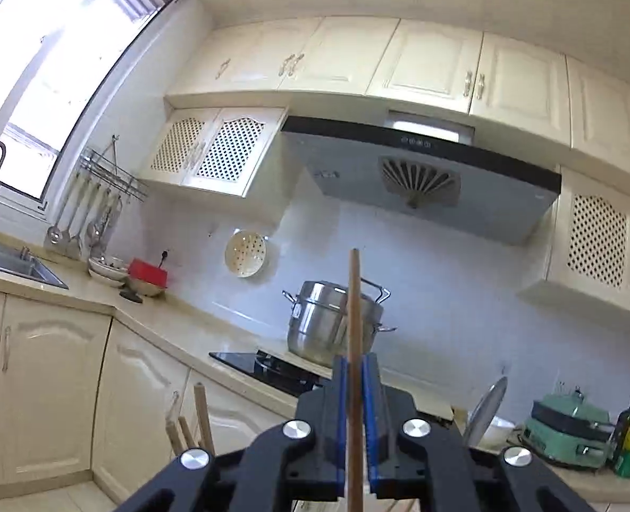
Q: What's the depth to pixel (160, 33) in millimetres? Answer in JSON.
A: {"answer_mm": 1274}
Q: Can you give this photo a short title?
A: Gripper in a cream-coloured kitchen
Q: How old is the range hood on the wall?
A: I can't tell its age from this photo.
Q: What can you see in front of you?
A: I see a tilted view of a kitchen with cream cabinets, a range hood, a steel pot near the stove and a green appliance on the counter, with a wooden stick upright between my gripper's jaws.
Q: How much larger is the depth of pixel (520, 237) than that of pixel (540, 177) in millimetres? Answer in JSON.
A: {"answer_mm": 336}
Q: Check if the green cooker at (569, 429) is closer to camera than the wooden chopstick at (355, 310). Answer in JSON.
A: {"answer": false}
